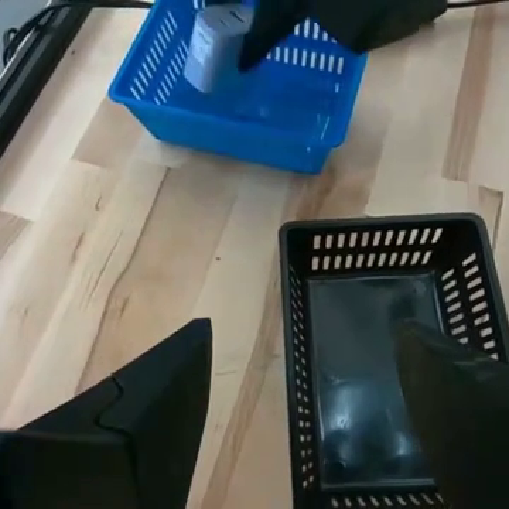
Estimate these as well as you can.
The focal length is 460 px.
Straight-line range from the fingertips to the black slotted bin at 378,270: 19 cm.
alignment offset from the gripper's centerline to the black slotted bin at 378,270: Right 6 cm and down 5 cm.
